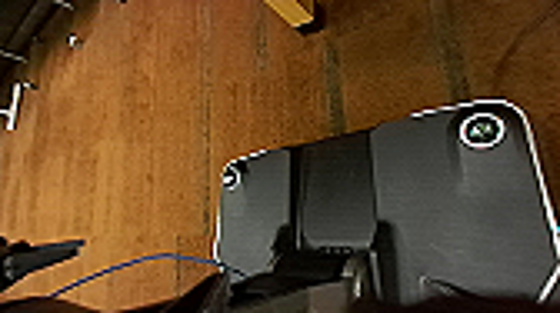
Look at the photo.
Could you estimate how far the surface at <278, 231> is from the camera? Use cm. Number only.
64.1

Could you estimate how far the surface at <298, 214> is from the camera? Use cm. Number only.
64.3

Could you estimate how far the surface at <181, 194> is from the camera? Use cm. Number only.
132.8

